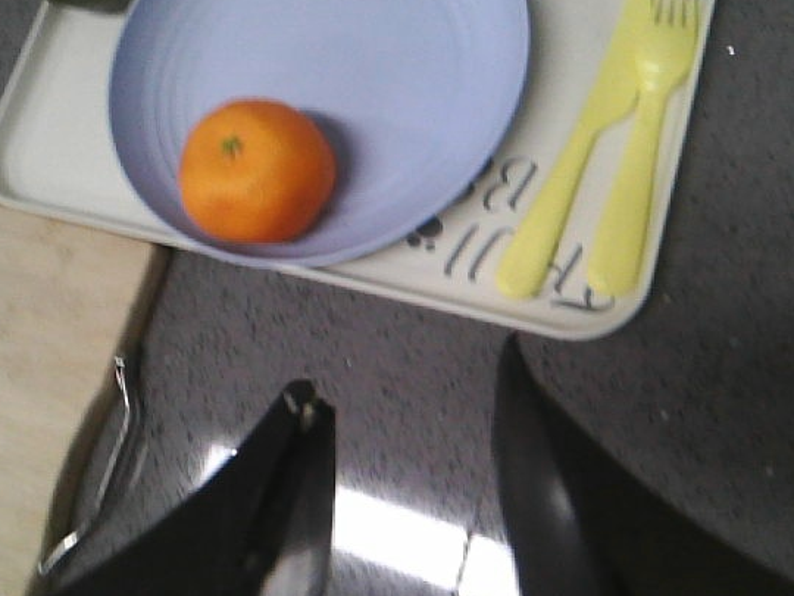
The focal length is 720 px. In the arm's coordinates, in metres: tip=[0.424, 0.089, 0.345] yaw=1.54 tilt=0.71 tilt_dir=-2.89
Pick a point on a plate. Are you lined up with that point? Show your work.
Plate: pixel (372, 12)
Going straight down, the gripper lands at: (532, 455)
Error right in the image ≈ -0.066 m
Error up in the image ≈ 0.231 m
Image right, in the arm's axes = (cos(yaw), sin(yaw)) = (cos(1.54), sin(1.54)) = (0.031, 1.000)
Image up, in the arm's axes = (-sin(yaw), cos(yaw)) = (-1.000, 0.031)
Move = error right × image right + error up × image up = -0.066 × (0.031, 1.000) + 0.231 × (-1.000, 0.031) = (-0.233, -0.059) m
Goal = tip + move = (0.424, 0.089) + (-0.233, -0.059) = (0.191, 0.030) m
Length of the move = √((-0.233)² + (-0.059)²) = 0.240 m
Lined up (within 0.02 m)? 0.240 ≥ 0.02, so no
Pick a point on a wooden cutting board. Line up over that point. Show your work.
Wooden cutting board: pixel (36, 296)
Going straight down, the gripper lands at: (532, 455)
Error right in the image ≈ -0.250 m
Error up in the image ≈ 0.086 m
Image right, in the arm's axes = (cos(yaw), sin(yaw)) = (cos(1.54), sin(1.54)) = (0.031, 1.000)
Image up, in the arm's axes = (-sin(yaw), cos(yaw)) = (-1.000, 0.031)
Move = error right × image right + error up × image up = -0.250 × (0.031, 1.000) + 0.086 × (-1.000, 0.031) = (-0.094, -0.247) m
Goal = tip + move = (0.424, 0.089) + (-0.094, -0.247) = (0.330, -0.158) m
Length of the move = √((-0.094)² + (-0.247)²) = 0.264 m
Lined up already (within 0.02 m)? 0.264 ≥ 0.02, so no
